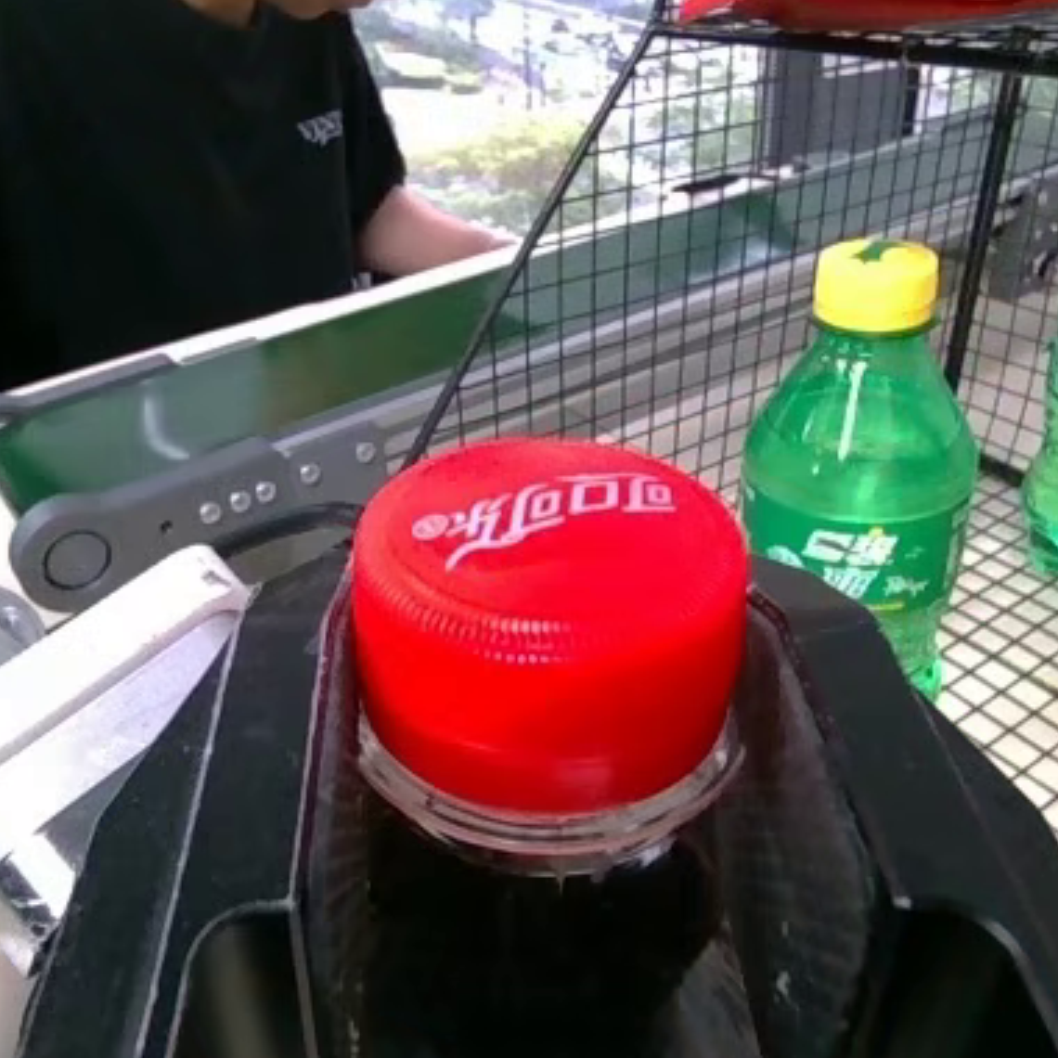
Question: Planning a pinch grasp on the red cap: how wide is it? Use inches.
Answer: The red cap is roughly 1.0 in across.

Question: The red cap or the person, which one's closer?
Answer: From the camera's viewpoint, the closer of the person and the red cap is the red cap.

